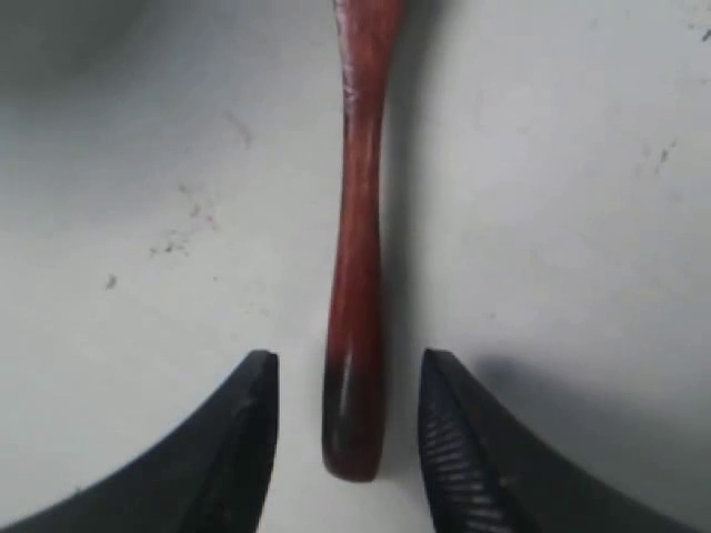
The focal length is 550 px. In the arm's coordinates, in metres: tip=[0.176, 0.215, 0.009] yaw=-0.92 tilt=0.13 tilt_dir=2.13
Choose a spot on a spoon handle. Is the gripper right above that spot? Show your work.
Spoon handle: pixel (369, 22)
Going straight down, the gripper lands at: (356, 364)
Error right in the image ~ -0.001 m
Error up in the image ~ 0.075 m
Image right, in the arm's axes = (cos(yaw), sin(yaw)) = (cos(-0.92), sin(-0.92)) = (0.606, -0.796)
Image up, in the arm's axes = (-sin(yaw), cos(yaw)) = (0.796, 0.606)
Move = error right * image right + error up * image up = -0.001 * (0.606, -0.796) + 0.075 * (0.796, 0.606) = (0.059, 0.046) m
Goal = tip + move = (0.176, 0.215) + (0.059, 0.046) = (0.235, 0.261) m
Distance to move = sqrt(0.059**2 + 0.046**2) = 0.075 m
Lined up (within 0.02 m)? 0.075 >= 0.02, so no
